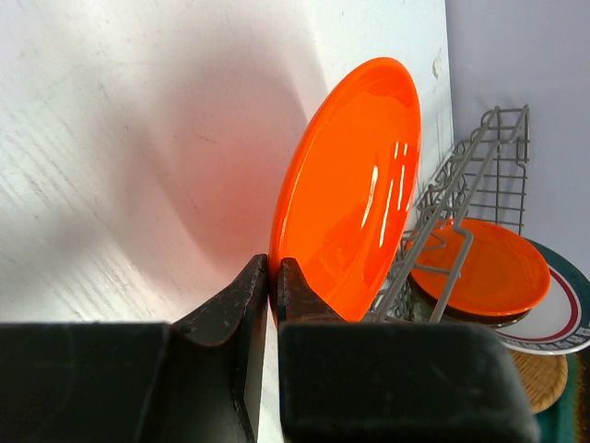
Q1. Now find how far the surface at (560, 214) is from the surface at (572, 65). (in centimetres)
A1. 23 cm

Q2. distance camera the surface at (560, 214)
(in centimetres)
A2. 55 cm

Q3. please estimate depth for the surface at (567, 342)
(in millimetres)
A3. 394 mm

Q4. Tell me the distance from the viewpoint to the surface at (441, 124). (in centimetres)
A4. 49 cm

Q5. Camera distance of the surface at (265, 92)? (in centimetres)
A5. 22 cm

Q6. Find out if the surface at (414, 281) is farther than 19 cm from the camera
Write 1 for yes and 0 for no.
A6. 1

